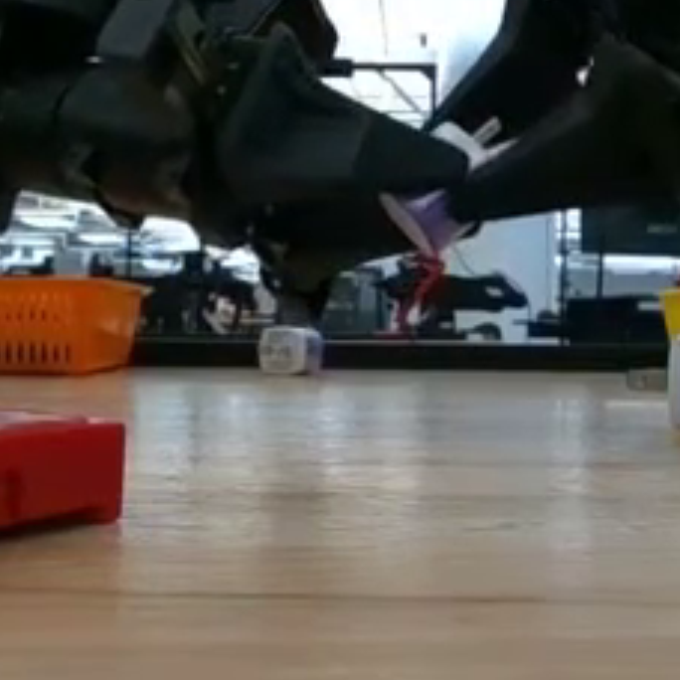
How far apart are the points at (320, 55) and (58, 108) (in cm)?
10.8
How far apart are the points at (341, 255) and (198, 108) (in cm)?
7.8
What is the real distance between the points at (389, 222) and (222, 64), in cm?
8.3
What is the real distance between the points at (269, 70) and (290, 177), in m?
0.039
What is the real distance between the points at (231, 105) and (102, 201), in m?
0.090
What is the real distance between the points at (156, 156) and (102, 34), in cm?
7.4
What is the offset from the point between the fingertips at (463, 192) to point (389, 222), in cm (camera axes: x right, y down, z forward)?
-2.6, 1.0, 2.1
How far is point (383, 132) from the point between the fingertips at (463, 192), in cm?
3.5
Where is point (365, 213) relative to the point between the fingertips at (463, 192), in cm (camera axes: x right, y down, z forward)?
-3.5, 0.7, 2.8
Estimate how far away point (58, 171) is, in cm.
36.9
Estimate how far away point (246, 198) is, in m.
0.325
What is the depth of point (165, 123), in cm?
29.3
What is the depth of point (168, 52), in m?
0.305
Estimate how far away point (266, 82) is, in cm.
32.5
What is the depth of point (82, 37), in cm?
28.2
